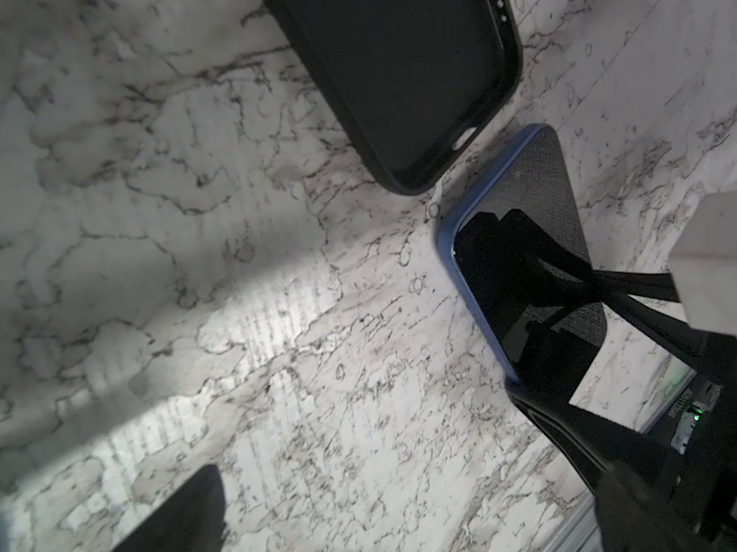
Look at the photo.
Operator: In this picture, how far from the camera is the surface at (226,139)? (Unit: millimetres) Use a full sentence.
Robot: The surface at (226,139) has a depth from the camera of 111 mm.
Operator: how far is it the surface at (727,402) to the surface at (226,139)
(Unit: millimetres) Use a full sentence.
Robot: The segment joining the surface at (727,402) and the surface at (226,139) has a length of 183 mm.
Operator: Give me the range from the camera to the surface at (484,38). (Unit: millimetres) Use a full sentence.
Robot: The distance between the lens and the surface at (484,38) is 147 mm.
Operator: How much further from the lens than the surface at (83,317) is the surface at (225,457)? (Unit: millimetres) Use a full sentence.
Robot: Relative to the surface at (83,317), the surface at (225,457) is further back by 29 mm.
